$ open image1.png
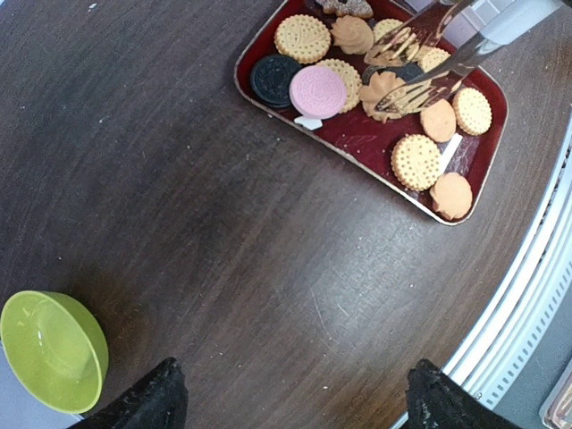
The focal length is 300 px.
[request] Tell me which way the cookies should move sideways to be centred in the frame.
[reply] Left
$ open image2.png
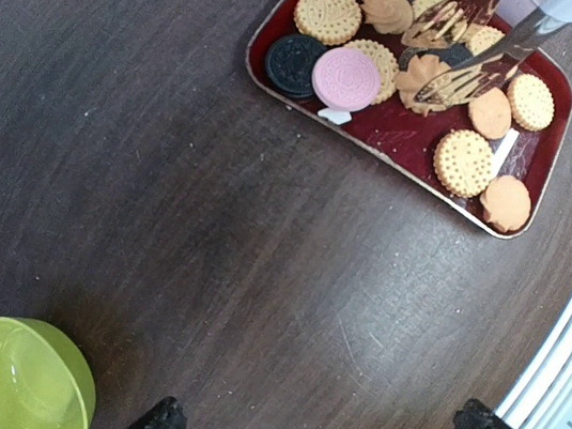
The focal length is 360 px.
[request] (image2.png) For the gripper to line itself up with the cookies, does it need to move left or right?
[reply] Right
